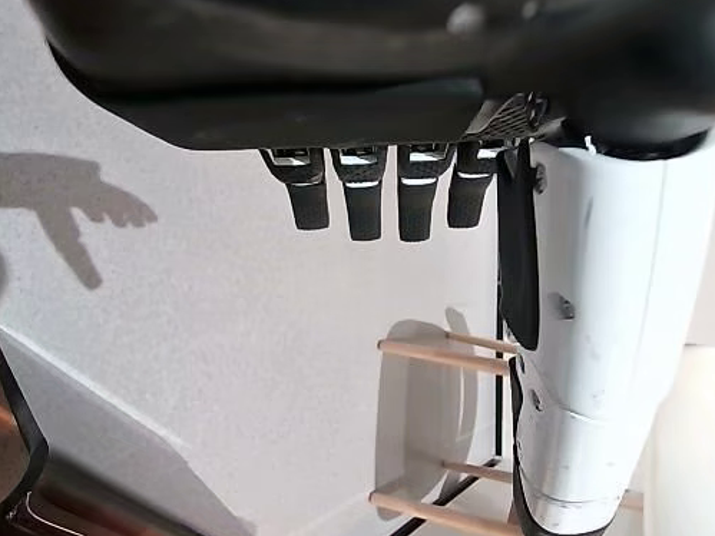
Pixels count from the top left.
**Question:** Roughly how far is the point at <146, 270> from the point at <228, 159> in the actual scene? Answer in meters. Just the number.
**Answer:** 0.215

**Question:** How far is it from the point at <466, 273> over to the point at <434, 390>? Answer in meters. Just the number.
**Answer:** 0.362

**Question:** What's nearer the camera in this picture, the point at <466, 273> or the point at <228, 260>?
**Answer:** point at <228, 260>

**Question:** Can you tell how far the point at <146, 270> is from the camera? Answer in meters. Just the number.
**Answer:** 0.656

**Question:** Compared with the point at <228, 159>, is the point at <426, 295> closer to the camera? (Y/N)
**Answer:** N

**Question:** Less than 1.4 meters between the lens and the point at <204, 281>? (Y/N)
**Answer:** Y

